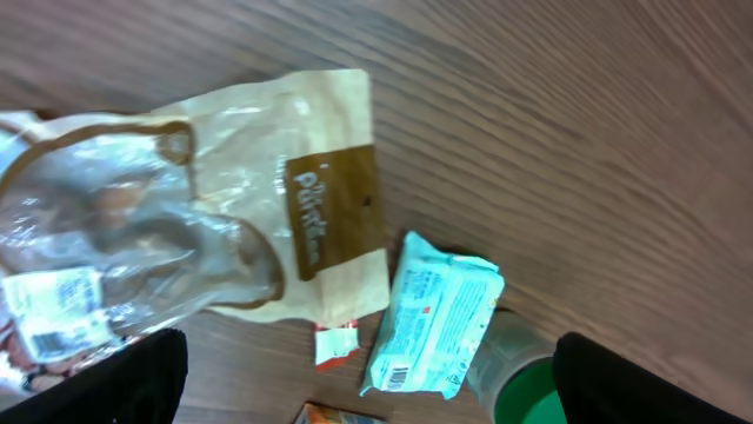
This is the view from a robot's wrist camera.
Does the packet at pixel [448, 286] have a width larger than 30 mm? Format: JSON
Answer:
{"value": true}
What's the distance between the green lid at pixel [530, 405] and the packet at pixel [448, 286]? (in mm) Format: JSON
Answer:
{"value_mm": 82}
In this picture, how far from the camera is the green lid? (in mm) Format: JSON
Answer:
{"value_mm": 223}
